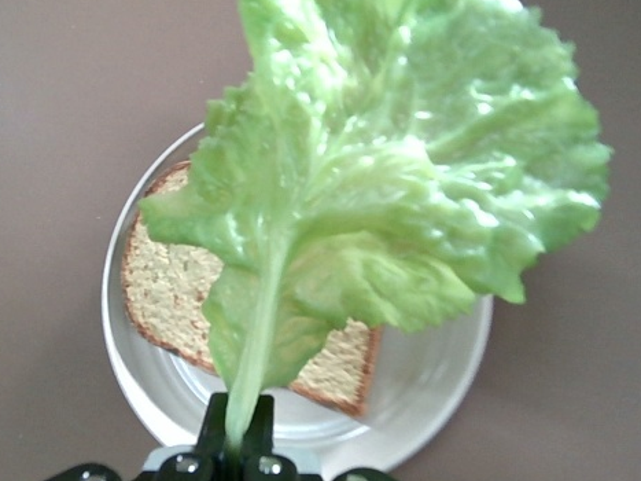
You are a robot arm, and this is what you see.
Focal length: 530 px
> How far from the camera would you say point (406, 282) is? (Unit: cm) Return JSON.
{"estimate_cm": 13.4}
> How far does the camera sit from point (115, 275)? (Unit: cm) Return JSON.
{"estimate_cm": 27.9}
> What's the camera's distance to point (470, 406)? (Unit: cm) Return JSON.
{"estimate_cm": 26.1}
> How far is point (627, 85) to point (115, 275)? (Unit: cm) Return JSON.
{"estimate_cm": 28.4}
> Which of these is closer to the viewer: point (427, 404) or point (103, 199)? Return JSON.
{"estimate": "point (427, 404)"}
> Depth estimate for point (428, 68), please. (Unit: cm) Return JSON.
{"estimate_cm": 13.6}
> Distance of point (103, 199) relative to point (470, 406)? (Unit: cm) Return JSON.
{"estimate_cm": 24.0}
